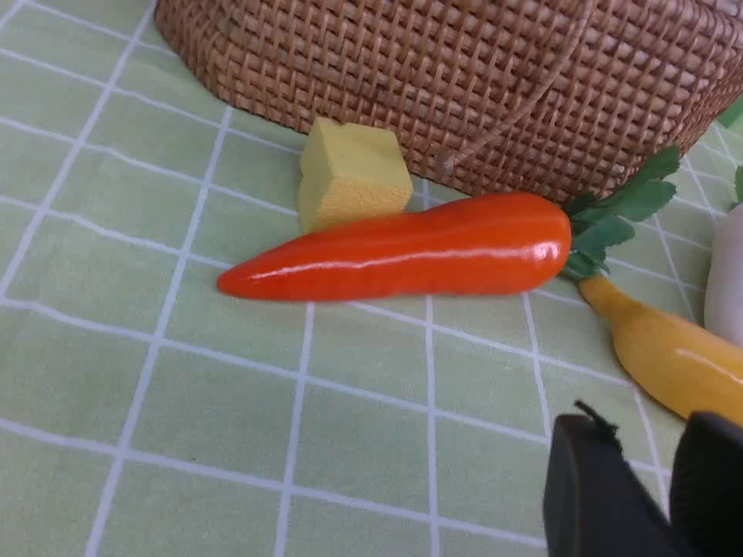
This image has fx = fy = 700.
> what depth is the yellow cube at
Approx. 259 mm
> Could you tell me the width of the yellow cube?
Approx. 40 mm
